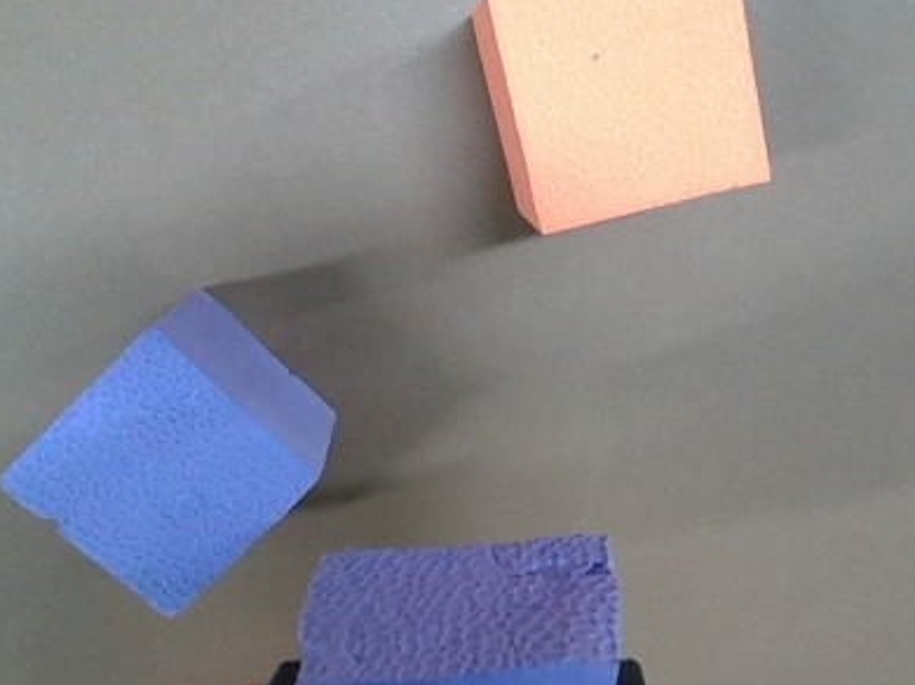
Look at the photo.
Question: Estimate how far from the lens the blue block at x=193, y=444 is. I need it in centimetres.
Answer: The depth of the blue block at x=193, y=444 is 23.5 centimetres.

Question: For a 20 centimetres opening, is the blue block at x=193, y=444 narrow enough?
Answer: Yes.

